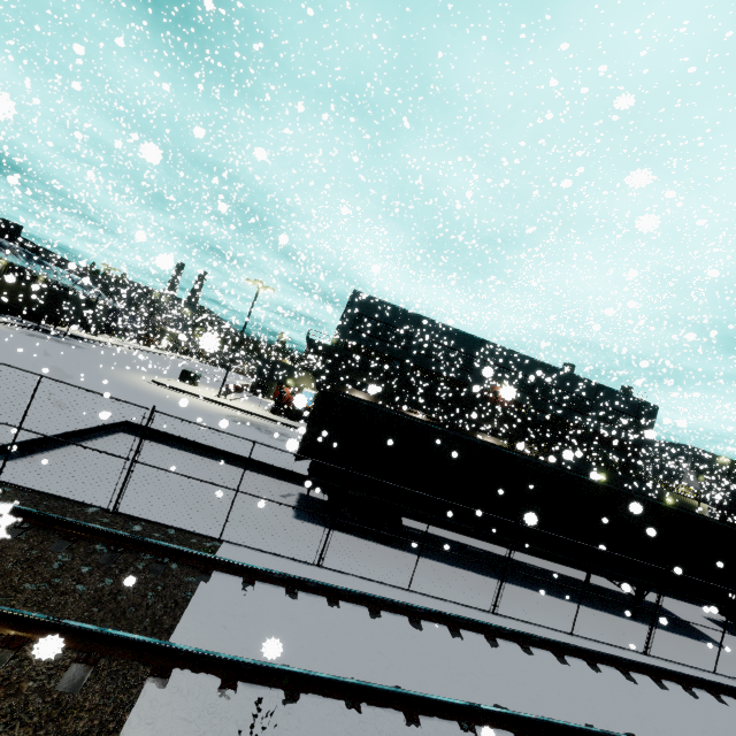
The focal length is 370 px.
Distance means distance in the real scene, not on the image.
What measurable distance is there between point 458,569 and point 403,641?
6.09 meters

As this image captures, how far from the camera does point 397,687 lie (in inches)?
192

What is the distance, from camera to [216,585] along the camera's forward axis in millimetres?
5742

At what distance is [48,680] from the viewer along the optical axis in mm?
3527

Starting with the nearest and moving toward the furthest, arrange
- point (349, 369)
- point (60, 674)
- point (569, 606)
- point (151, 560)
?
point (60, 674) → point (151, 560) → point (569, 606) → point (349, 369)

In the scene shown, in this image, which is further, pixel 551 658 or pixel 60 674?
pixel 551 658

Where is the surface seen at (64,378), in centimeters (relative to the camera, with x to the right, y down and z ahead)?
(-1518, 55, 1844)

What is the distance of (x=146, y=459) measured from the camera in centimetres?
1166

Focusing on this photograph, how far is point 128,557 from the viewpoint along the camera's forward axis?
225 inches

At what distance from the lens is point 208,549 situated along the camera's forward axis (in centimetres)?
676

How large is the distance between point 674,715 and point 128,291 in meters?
89.2

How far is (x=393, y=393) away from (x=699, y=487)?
64825mm

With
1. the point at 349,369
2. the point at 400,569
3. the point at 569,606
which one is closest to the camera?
the point at 400,569

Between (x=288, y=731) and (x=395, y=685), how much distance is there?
1.69m

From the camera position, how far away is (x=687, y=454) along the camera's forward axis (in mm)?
65688

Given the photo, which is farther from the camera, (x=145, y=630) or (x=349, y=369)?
(x=349, y=369)

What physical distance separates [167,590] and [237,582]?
108cm

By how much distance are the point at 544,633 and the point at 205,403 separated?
79.5 feet

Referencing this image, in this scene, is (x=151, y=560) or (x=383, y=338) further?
(x=383, y=338)

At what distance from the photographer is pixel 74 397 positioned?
47.1ft

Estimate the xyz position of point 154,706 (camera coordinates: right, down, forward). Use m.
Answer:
(-2.08, 3.30, 3.59)

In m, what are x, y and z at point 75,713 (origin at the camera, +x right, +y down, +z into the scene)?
(-2.66, 3.15, 3.35)

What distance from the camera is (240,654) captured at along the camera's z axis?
4.52 m
